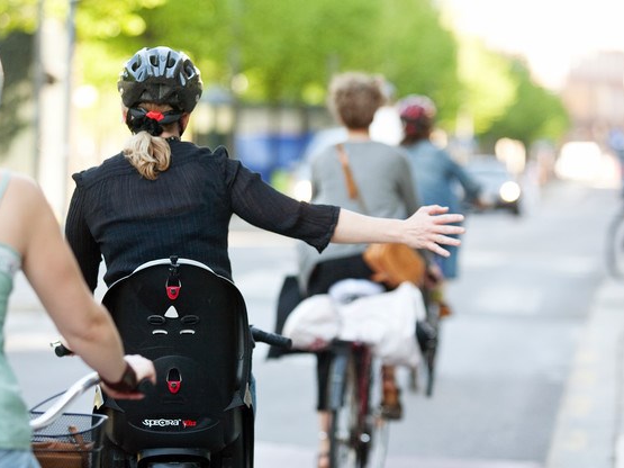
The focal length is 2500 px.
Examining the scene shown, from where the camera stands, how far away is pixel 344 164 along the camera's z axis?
36.0 feet

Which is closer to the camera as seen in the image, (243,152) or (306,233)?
(306,233)

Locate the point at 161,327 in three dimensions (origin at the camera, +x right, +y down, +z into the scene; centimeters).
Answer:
(-36, 22, 590)

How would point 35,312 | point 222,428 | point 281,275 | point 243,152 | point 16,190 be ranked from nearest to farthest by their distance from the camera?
1. point 16,190
2. point 222,428
3. point 35,312
4. point 281,275
5. point 243,152

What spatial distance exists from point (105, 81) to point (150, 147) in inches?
2052

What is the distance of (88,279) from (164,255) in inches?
21.6

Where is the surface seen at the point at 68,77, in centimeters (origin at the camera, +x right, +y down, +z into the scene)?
(-291, -187, 2980)

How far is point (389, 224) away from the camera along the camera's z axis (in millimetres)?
6035

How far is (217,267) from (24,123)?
4739 centimetres

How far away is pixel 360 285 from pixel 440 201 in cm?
461

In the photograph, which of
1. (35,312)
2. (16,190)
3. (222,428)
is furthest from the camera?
(35,312)

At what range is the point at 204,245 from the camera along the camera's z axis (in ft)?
20.1

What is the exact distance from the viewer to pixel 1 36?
49366 mm

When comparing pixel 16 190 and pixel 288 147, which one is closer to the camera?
pixel 16 190

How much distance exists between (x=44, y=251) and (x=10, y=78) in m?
49.6

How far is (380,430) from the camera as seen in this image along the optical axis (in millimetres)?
11279

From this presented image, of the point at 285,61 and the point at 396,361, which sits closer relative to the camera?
the point at 396,361

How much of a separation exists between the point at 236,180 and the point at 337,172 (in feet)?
15.7

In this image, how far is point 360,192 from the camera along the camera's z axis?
1102 cm

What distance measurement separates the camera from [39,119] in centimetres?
3291

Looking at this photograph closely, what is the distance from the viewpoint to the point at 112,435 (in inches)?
240

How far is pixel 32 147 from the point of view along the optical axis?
52.7 metres

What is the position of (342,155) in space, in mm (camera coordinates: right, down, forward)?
(134, -344, 11012)
